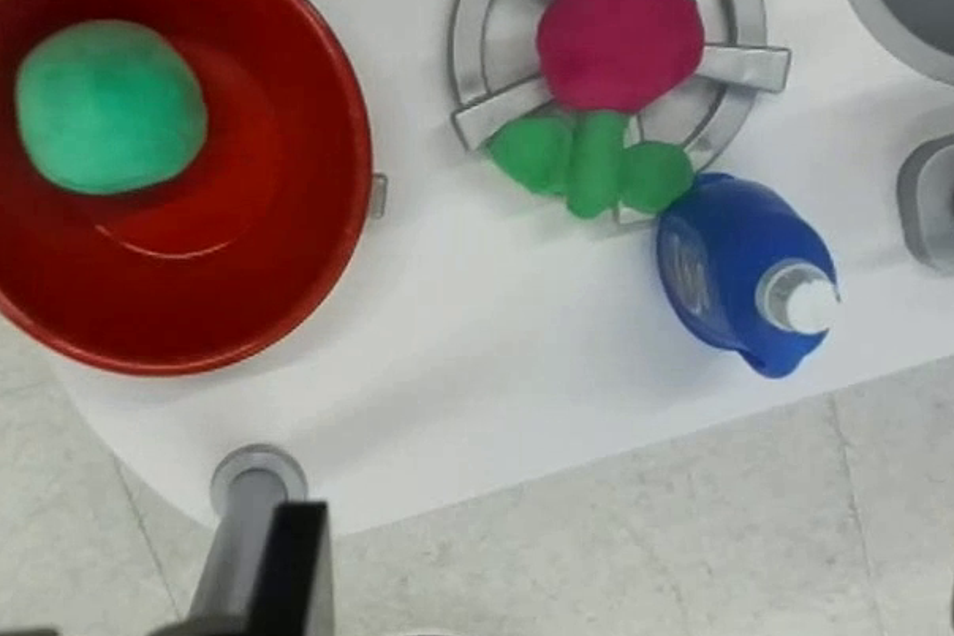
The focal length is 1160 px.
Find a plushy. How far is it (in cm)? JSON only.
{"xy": [111, 108], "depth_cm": 40.0}
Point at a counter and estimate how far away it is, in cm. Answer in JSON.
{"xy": [475, 348], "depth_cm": 50.7}
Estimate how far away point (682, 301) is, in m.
0.47
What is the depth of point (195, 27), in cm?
43.7
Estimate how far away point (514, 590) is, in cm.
101.6
